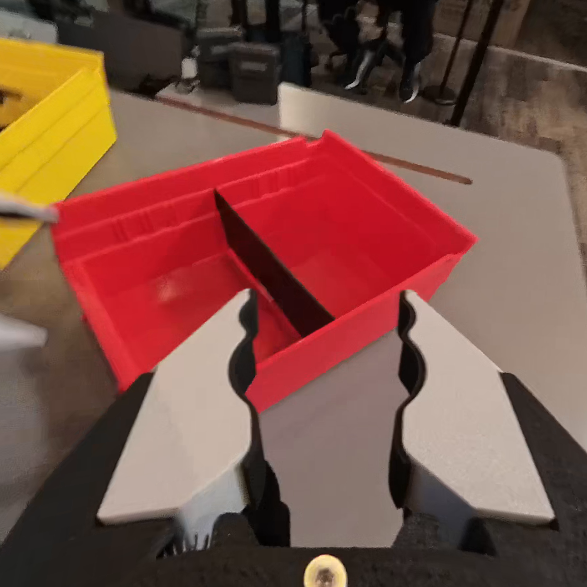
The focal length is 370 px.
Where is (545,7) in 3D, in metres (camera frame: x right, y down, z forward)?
(2.070, -2.294, 2.996)

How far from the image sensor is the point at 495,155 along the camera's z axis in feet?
1.999

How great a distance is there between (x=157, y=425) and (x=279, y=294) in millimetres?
273

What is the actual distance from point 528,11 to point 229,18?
2.460 m

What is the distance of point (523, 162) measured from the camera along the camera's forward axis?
23.54 inches

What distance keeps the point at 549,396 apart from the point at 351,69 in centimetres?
262.6

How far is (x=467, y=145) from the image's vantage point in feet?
2.049

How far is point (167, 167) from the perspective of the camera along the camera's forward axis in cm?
53.6

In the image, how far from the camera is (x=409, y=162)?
57.9 cm

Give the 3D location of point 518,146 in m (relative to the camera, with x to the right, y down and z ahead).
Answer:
(0.399, -0.253, 0.630)

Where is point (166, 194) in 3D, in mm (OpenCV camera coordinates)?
(-109, -85, 349)

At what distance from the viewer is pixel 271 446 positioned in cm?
28.8

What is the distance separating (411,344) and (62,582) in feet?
0.281

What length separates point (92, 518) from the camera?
0.203 ft

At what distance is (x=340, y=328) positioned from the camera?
0.835ft

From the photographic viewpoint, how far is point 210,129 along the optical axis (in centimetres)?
60.8
